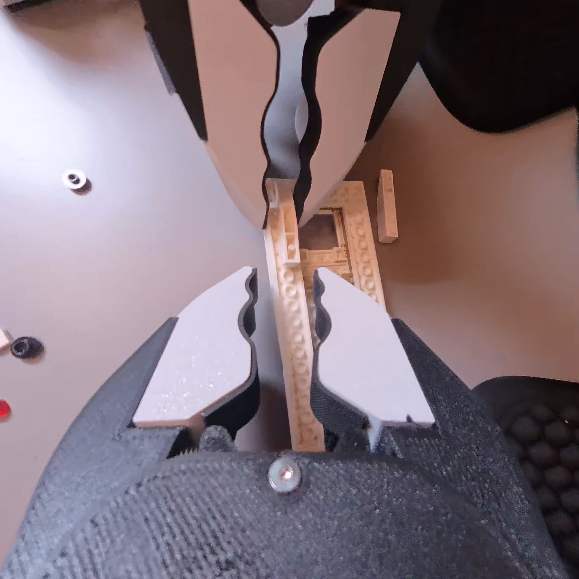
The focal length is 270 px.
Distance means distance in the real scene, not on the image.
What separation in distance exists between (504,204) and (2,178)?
0.32m

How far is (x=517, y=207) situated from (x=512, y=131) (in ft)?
0.22

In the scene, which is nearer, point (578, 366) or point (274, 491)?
point (274, 491)

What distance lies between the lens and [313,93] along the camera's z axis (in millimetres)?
102

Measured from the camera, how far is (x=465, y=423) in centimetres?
6.3

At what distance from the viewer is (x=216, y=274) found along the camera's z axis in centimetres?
15.5

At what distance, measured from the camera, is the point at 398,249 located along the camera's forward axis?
0.597ft

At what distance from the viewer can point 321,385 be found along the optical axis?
0.07m

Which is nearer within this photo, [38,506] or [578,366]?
[38,506]

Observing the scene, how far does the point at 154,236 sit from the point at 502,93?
26.3 cm

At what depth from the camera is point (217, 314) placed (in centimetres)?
9.5

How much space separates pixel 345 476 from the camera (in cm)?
5.0

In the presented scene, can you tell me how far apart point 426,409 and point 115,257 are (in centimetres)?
15.8

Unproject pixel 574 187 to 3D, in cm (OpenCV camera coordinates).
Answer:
(23.1, -8.3, 22.3)

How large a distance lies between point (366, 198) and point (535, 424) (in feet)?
0.55

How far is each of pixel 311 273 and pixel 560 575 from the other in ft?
0.43

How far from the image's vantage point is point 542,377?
0.19 metres

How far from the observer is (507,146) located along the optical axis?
0.709 ft

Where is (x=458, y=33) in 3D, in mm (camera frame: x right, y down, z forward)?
(122, -187, 199)

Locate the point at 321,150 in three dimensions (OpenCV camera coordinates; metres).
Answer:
(0.014, -0.060, 0.117)
